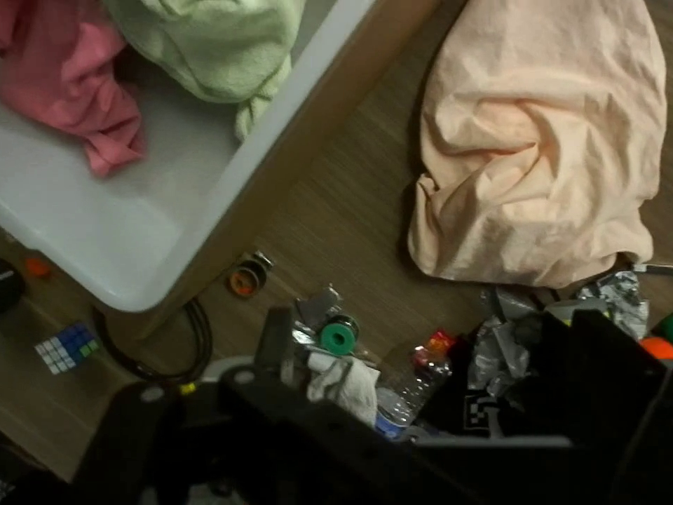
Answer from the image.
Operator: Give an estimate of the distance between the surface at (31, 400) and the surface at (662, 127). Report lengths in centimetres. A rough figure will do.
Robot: roughly 111 cm
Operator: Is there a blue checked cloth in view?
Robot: no
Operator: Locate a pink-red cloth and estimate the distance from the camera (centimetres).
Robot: (73, 91), 37 cm
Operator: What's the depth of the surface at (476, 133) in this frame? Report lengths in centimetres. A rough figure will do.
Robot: roughly 57 cm
